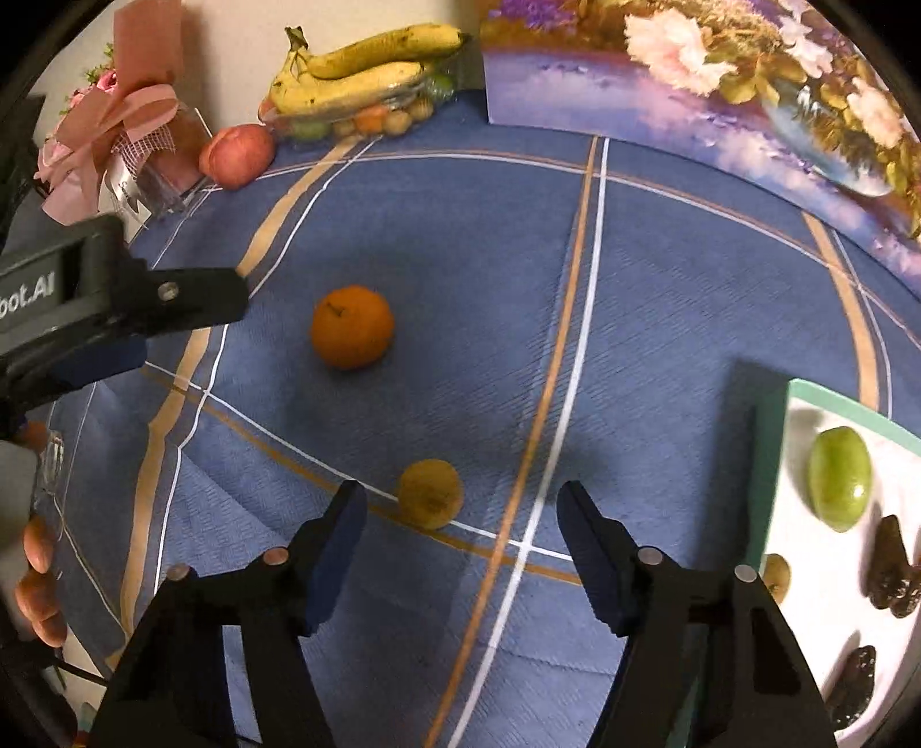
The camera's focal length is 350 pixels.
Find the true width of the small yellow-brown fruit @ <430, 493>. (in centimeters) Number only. 2.5
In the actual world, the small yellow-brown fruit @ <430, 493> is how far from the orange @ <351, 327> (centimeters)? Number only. 7.7
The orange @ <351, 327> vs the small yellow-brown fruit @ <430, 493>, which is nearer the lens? small yellow-brown fruit
